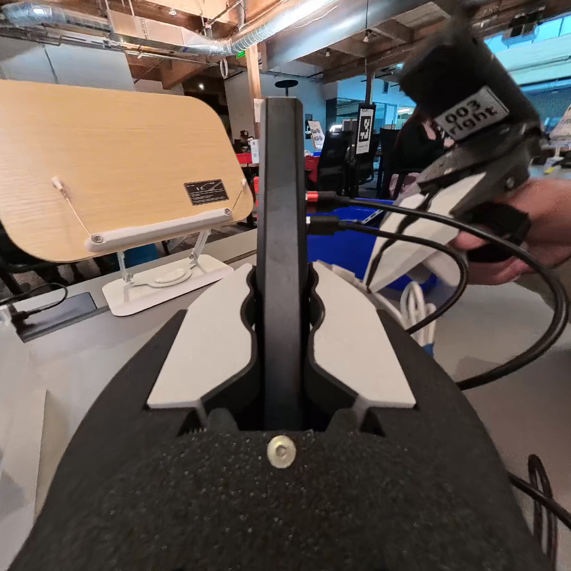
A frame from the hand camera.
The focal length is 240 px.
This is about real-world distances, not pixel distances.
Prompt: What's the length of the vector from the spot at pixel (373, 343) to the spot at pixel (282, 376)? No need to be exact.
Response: Approx. 4 centimeters.

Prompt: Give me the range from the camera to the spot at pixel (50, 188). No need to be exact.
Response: Approx. 30 centimeters.

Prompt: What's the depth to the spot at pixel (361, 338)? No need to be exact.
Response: Approx. 8 centimeters.

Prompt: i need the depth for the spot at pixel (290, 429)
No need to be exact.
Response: Approx. 9 centimeters.

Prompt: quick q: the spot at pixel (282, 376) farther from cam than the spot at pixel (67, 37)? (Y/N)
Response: N.

